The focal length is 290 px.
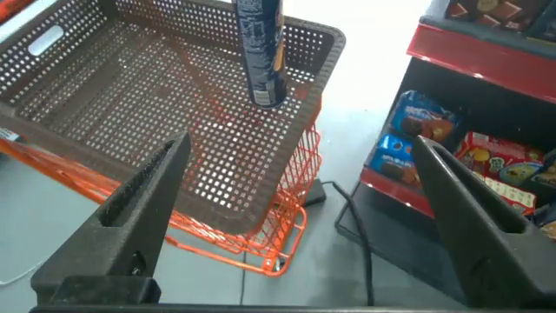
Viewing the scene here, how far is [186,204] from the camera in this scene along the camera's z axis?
32.7 cm

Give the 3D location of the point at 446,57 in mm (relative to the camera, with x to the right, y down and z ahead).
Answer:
(219, -132, 364)

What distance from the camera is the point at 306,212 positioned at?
1232 millimetres

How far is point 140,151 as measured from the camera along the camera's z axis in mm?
452

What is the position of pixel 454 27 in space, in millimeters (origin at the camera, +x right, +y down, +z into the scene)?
(221, -166, 351)

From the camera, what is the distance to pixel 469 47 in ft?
1.146

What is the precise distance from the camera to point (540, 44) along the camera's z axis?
32.6 centimetres

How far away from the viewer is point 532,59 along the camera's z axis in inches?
12.82

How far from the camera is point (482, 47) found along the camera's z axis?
1.127ft

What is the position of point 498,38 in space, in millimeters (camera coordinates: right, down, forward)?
(263, -145, 335)

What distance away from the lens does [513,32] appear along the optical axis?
338 mm

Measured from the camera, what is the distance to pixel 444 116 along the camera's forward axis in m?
0.673
